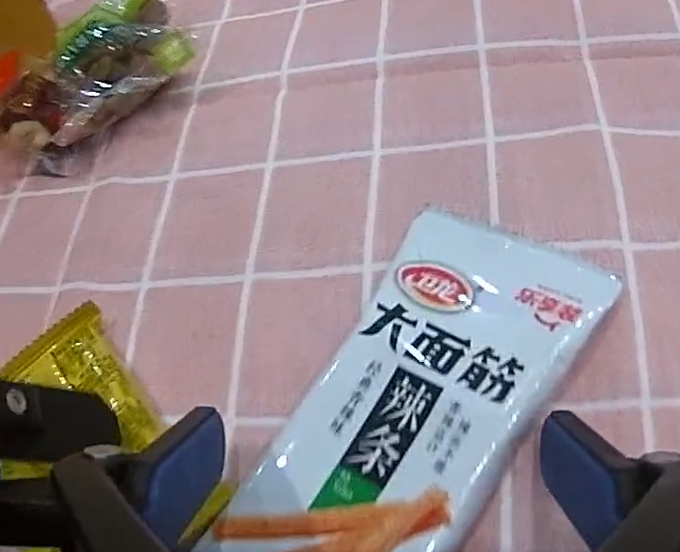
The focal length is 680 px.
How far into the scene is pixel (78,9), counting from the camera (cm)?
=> ~32.9 cm
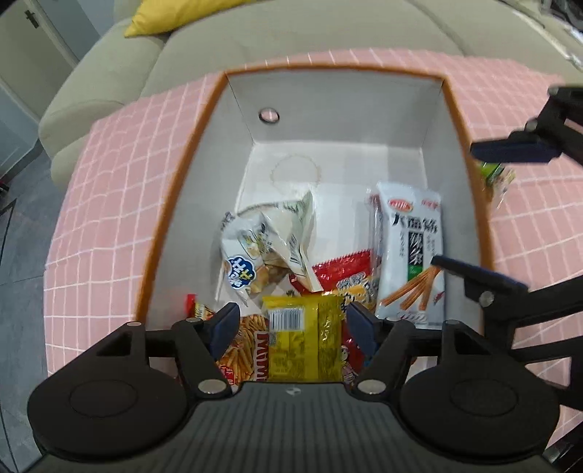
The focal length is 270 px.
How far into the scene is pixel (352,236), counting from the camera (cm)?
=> ~26.3 cm
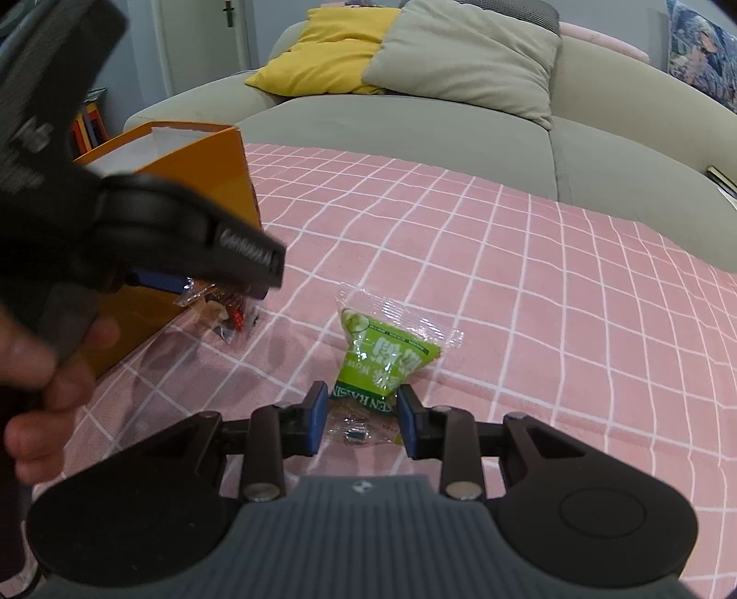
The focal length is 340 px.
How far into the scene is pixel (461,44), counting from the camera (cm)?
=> ~61.3 cm
